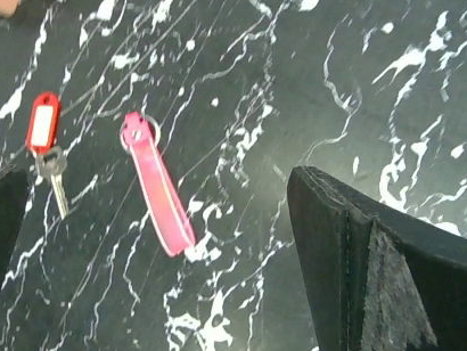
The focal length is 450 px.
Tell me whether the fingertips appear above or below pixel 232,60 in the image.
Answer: below
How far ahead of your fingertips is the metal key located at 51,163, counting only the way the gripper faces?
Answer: around 114 mm
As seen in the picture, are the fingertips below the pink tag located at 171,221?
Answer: no
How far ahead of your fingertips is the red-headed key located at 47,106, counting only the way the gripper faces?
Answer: around 155 mm
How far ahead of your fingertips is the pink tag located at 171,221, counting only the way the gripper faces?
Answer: around 59 mm
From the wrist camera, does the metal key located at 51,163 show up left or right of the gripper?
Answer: left
